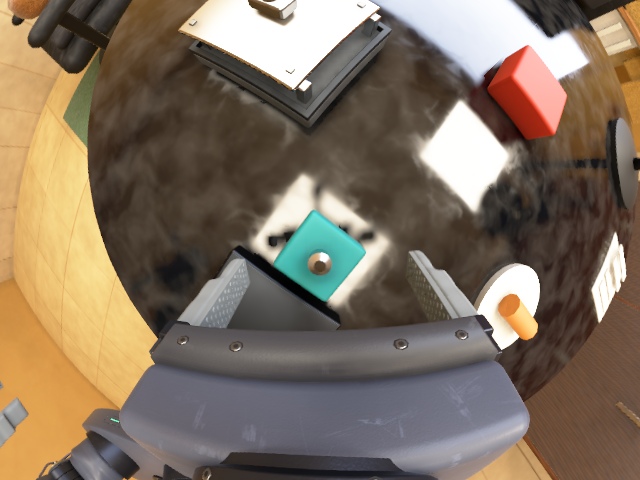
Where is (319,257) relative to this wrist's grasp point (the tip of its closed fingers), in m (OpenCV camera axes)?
(-0.005, -0.008, -0.007)

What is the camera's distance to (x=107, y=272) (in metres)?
1.03

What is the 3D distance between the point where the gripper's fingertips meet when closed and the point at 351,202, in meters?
0.08

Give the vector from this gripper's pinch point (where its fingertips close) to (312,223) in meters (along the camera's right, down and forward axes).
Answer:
(-0.009, -0.031, 0.004)

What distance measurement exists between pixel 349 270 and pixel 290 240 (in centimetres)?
4.7

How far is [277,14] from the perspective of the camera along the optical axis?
0.393 ft

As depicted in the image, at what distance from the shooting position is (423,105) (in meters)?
0.19

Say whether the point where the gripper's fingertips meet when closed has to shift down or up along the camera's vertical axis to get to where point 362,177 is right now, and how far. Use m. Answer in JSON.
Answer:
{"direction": "up", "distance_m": 0.075}

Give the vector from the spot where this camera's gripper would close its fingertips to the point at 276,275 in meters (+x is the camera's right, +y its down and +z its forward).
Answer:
(-0.043, 0.012, 0.050)

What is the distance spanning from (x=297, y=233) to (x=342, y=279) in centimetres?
4.7

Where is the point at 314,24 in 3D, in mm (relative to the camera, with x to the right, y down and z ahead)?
(-4, -159, 129)

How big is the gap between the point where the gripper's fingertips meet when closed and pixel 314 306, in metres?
0.06

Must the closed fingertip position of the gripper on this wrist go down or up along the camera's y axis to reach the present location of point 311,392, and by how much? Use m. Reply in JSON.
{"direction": "down", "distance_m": 0.018}

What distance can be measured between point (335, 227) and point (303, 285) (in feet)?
0.16

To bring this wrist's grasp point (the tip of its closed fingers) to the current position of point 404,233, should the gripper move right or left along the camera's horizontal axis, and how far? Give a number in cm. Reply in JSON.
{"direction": "right", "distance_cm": 7.5}

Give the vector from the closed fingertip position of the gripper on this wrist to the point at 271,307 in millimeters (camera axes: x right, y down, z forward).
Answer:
(-47, 40, 43)

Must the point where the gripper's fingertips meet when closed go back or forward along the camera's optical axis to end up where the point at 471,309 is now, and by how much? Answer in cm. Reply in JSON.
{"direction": "back", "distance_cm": 7.2}

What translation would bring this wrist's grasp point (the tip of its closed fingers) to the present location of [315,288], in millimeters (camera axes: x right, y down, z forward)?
(-8, 16, 13)

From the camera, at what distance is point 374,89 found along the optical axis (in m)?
0.19

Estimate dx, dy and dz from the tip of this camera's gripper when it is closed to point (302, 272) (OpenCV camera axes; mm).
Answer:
(-17, 4, 10)
